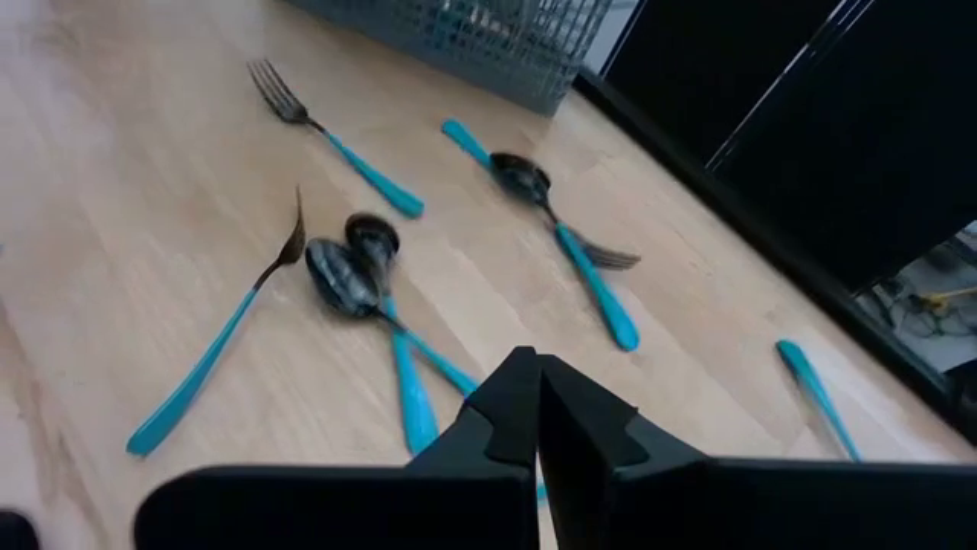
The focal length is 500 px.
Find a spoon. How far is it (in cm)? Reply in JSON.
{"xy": [521, 176], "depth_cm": 39.7}
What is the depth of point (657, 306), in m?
0.38
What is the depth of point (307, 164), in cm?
35.5
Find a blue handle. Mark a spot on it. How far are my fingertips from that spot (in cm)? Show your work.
Where the fingertips would meet: pixel (540, 362), depth: about 10.9 cm
Blue handle: pixel (619, 323), depth: about 34.6 cm
Forward = object depth - fingertip depth = 34.6 - 10.9 = 23.7 cm
Right of the fingertips: about 7.8 cm
Down from the fingertips: about 1.3 cm
Straight-line distance = sqrt(forward^2 + right^2 + down^2) = sqrt(23.7^2 + 7.8^2 + 1.3^2) = 25.0 cm
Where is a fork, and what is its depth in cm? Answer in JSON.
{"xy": [283, 101], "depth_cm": 38.2}
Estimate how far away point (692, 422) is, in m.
0.32
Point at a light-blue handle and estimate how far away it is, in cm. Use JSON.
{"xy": [157, 427], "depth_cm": 22.9}
